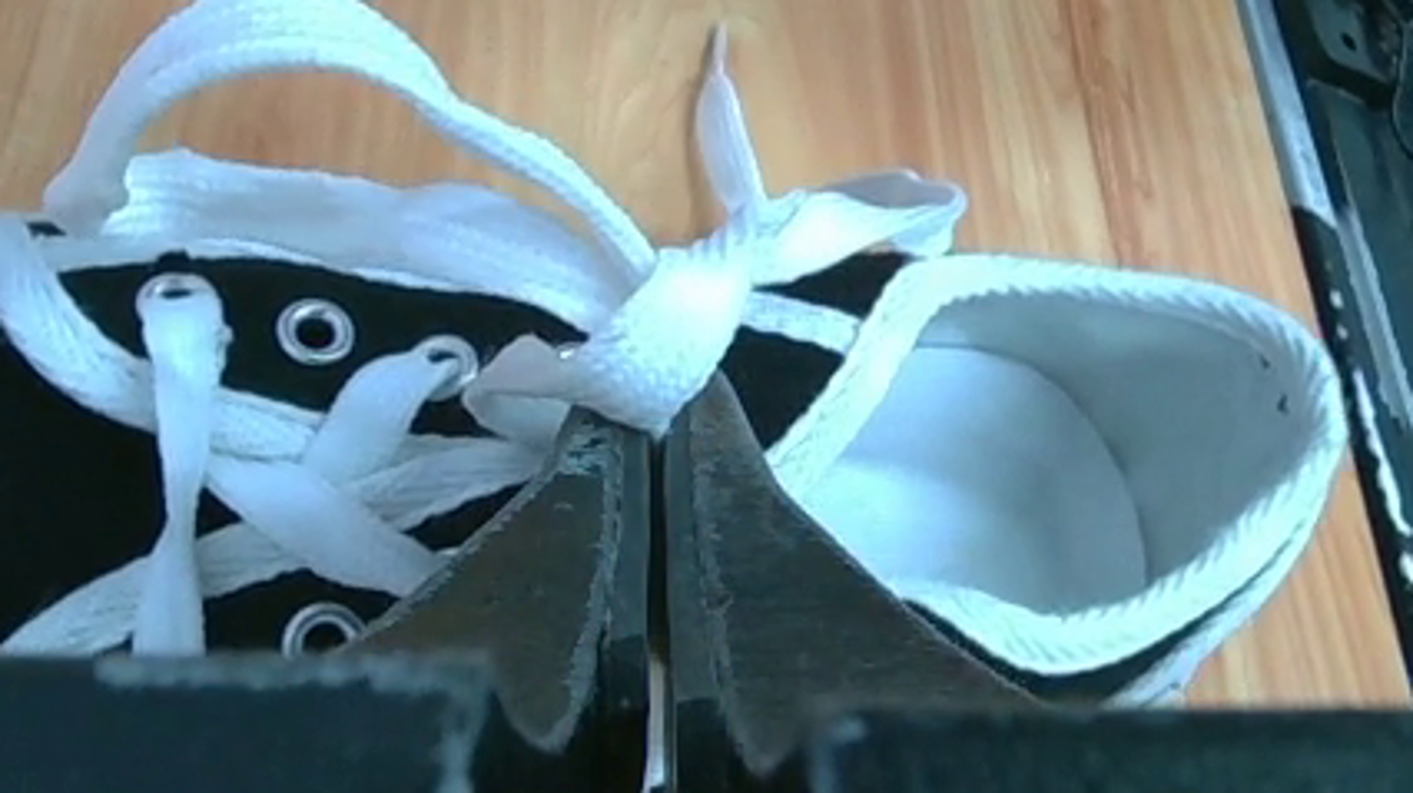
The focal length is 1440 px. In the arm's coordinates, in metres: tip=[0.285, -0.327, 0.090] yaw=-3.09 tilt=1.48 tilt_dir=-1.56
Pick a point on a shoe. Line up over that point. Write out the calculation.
Shoe: at (137, 423)
Spot straight below the gripper: (420, 612)
Error right in the picture ≈ -0.048 m
Error up in the picture ≈ -0.004 m
Picture right, in the arm's axes = (cos(yaw), sin(yaw)) = (cos(-3.09), sin(-3.09)) = (-0.999, -0.052)
Picture up, in the arm's axes = (-sin(yaw), cos(yaw)) = (0.052, -0.999)
Move = error right × picture right + error up × picture up = -0.048 × (-0.999, -0.052) + (-0.004) × (0.052, -0.999) = (0.048, 0.006) m
Goal = tip + move = (0.285, -0.327) + (0.048, 0.006) = (0.333, -0.321) m
Length of the move = √(0.048² + 0.006²) = 0.048 m
Lined up before the move (within 0.02 m)? 0.048 ≥ 0.02, so no
